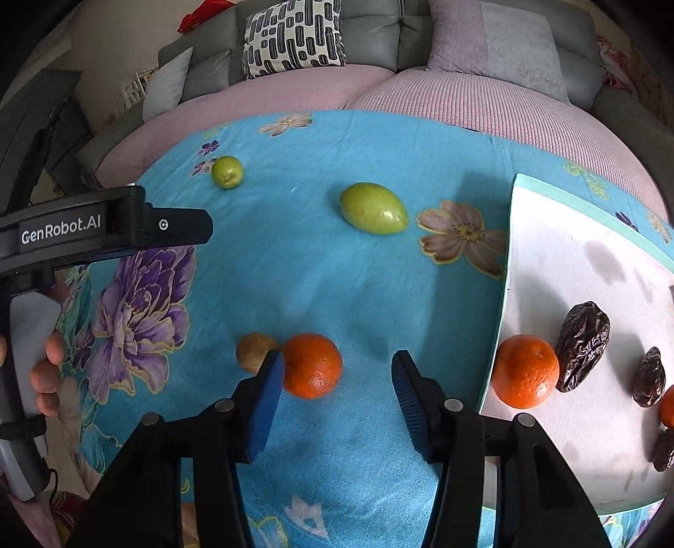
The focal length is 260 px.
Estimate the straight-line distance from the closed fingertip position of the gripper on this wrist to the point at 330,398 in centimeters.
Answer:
2.4

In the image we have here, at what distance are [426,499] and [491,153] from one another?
322 mm

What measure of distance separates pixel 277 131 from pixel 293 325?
0.307 meters

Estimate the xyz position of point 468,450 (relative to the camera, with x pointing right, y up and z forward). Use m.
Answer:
(0.036, -0.043, 0.053)

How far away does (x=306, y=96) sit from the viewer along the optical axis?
0.440 m

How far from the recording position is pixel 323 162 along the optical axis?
25.4 centimetres

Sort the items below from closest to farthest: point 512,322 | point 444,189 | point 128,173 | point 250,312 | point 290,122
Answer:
point 512,322
point 250,312
point 444,189
point 290,122
point 128,173

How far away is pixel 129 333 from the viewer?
0.591ft

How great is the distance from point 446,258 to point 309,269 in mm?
98

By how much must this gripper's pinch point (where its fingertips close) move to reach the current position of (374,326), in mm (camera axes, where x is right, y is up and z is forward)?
(22, 15, 23)

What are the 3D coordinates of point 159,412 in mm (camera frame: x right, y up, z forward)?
(-126, -88, 139)

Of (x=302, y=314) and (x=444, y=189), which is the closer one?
(x=302, y=314)

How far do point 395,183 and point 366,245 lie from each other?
0.081 m

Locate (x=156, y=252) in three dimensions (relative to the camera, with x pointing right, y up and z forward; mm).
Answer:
(-190, 40, 225)

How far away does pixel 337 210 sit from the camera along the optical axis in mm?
211

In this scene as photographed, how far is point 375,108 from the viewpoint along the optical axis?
364 mm

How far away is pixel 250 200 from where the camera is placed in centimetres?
24.4

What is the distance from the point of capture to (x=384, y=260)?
0.579ft

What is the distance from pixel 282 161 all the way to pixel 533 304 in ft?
0.937

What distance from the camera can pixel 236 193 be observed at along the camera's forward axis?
0.256 m

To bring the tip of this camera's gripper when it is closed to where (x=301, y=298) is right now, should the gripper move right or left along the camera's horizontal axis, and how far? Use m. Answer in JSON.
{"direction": "left", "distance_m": 0.024}

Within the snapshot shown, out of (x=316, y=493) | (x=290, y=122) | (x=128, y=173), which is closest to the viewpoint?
(x=316, y=493)

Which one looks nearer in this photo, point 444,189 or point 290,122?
point 444,189

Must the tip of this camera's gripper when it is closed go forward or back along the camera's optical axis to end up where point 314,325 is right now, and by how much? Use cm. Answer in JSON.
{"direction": "forward", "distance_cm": 2.9}

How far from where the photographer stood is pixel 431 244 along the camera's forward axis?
0.585 ft

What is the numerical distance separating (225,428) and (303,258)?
140 mm
